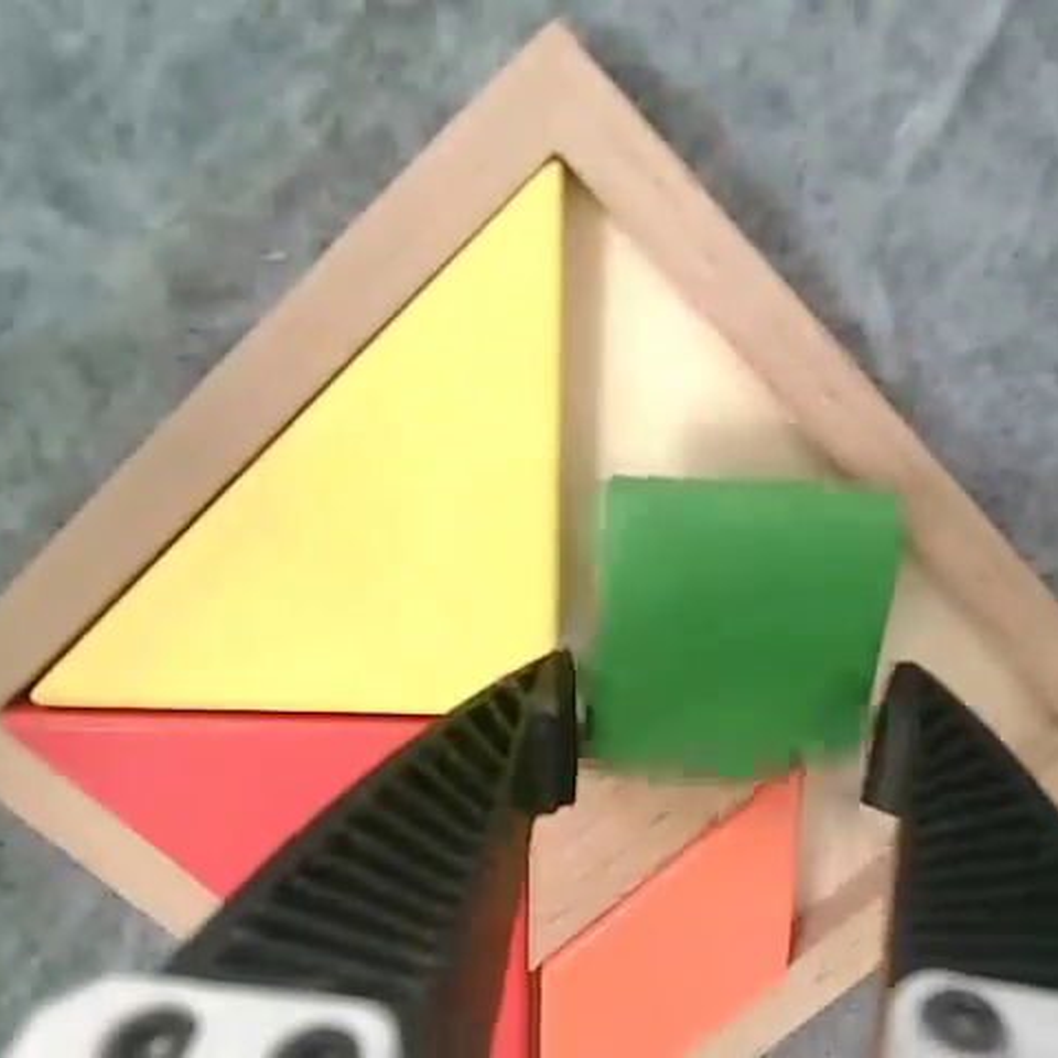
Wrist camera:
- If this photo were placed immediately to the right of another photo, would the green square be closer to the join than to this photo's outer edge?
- no
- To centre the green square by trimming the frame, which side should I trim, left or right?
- left
